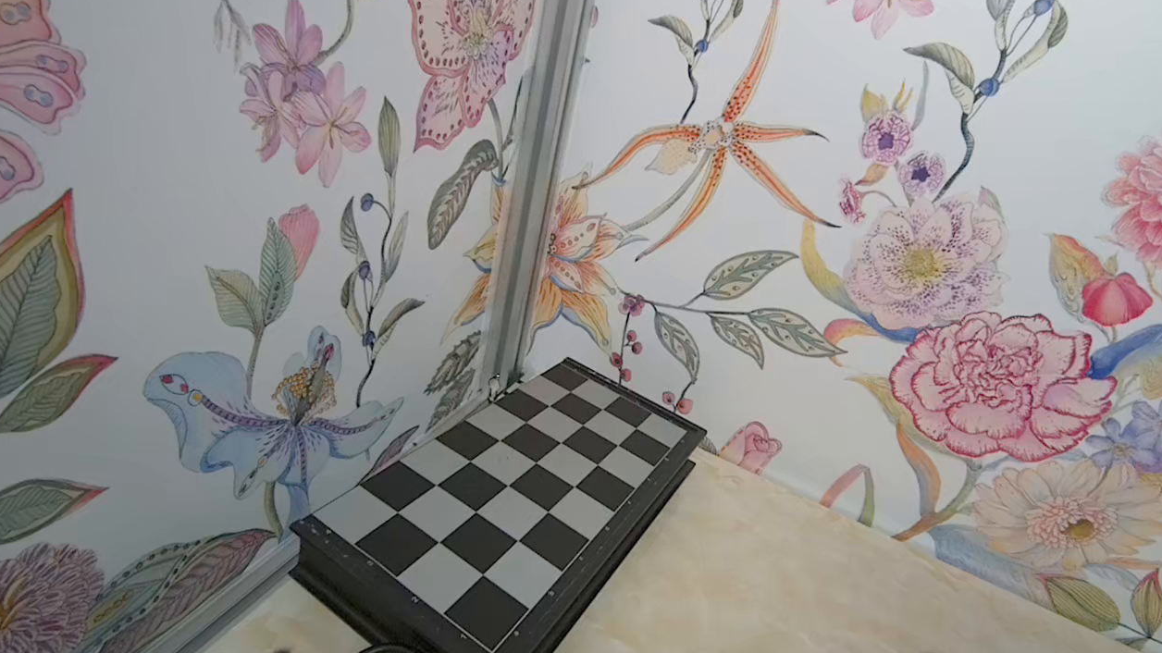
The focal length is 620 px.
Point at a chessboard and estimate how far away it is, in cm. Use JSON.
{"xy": [477, 539], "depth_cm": 39.3}
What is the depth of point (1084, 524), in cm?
53.3
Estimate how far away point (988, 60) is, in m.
0.456
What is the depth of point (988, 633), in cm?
49.3
